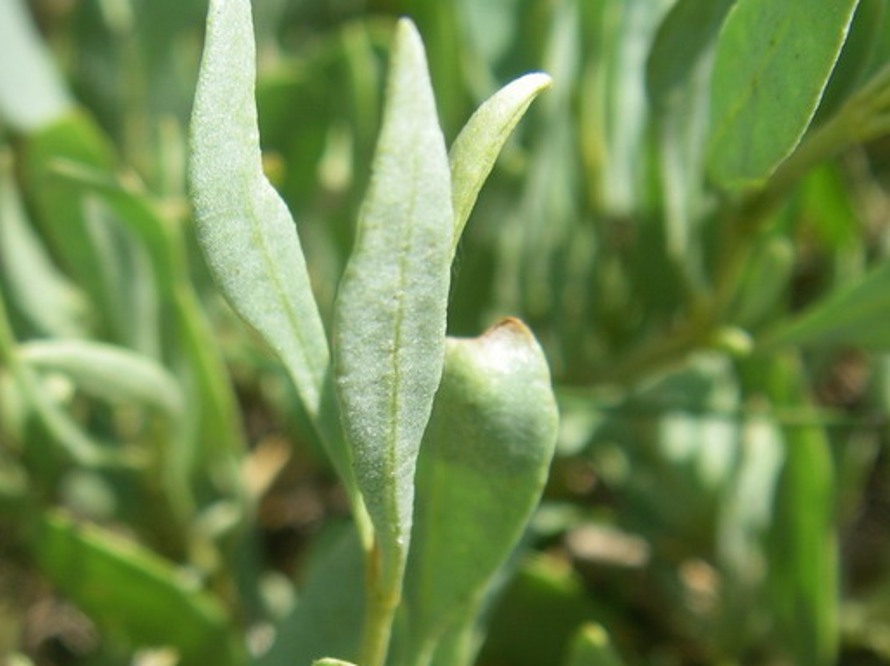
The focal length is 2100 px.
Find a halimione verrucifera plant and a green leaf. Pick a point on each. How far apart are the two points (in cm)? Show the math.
Halimione verrucifera plant: pixel (402, 492), depth ≈ 11.3 cm
Green leaf: pixel (397, 305), depth ≈ 10.8 cm
Offset across the image ≈ 1.0 cm
Depth offset = 11.3 - 10.8 = 0.5 cm
Straight-line distance = sqrt(offset across the image^2 + depth offset^2) = sqrt(1.0^2 + 0.5^2) = 1.1 cm
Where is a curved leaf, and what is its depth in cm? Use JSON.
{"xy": [487, 140], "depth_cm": 10.9}
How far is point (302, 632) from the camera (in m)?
0.141
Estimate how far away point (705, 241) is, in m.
0.166
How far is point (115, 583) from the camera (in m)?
0.167
